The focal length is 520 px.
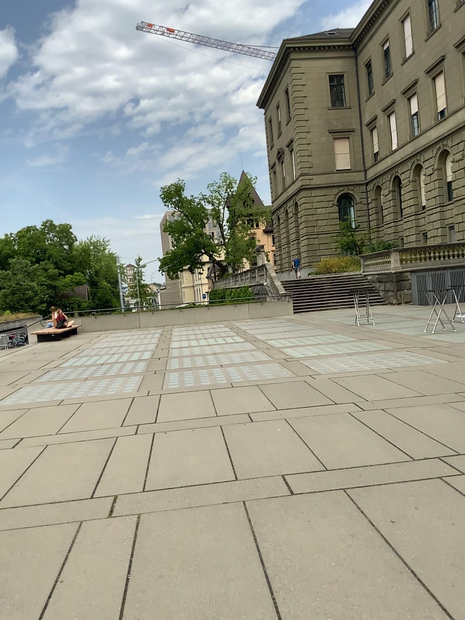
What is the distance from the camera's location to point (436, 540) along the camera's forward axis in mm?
2963

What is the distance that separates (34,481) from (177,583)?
2.15 meters

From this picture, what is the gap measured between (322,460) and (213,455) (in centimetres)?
102

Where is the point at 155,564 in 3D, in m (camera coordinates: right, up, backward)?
(-0.45, -1.45, -2.93)

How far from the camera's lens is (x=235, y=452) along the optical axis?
15.6 feet

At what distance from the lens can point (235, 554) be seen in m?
2.97

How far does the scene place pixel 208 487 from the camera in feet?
13.2

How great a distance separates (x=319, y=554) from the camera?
2902 mm

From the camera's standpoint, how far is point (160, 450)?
4996 mm

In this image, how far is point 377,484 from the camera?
380 cm

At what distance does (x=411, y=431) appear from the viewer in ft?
15.8

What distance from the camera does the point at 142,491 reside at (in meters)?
4.00

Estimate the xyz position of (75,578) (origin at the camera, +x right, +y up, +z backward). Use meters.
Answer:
(-0.87, -1.49, -2.84)

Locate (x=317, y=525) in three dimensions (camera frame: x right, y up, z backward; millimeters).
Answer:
(527, -1365, -3242)
